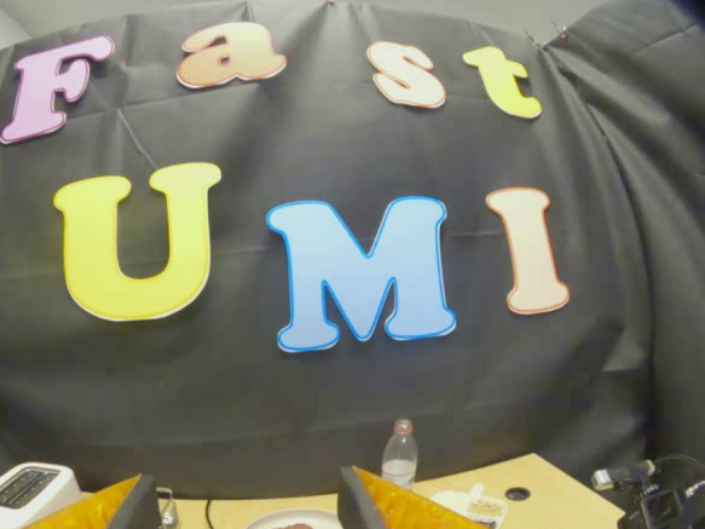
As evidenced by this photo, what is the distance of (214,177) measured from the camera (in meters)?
0.727

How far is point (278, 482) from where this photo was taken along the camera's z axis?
26.85 inches

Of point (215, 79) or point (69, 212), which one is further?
point (215, 79)

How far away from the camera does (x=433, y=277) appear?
2.587 ft

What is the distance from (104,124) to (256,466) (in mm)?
940

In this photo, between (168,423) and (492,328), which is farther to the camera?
(492,328)

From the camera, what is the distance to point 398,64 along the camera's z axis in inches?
35.78

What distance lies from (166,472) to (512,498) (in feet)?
2.444

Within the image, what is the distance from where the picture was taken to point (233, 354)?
0.690 metres

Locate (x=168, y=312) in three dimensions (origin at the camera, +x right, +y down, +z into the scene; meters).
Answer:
(-0.344, 0.101, 0.660)

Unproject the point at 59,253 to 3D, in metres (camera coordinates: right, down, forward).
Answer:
(-0.586, -0.042, 0.620)

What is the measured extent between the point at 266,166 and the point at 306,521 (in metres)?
0.809

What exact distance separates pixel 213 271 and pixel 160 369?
246 millimetres

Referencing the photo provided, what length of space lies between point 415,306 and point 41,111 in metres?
1.044

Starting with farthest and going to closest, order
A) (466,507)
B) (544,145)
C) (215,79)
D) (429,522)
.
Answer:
(544,145)
(215,79)
(466,507)
(429,522)

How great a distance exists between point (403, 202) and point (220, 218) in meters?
0.377

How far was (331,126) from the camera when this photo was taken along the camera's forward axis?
2.675 feet

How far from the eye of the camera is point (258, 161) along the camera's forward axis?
763 mm

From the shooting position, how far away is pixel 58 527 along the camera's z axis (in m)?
0.065

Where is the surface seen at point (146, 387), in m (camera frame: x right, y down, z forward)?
(-0.393, 0.275, 0.637)

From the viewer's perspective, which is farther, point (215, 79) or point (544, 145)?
point (544, 145)

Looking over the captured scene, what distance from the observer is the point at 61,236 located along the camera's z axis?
2.056ft

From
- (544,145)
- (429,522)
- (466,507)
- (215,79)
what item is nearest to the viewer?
(429,522)
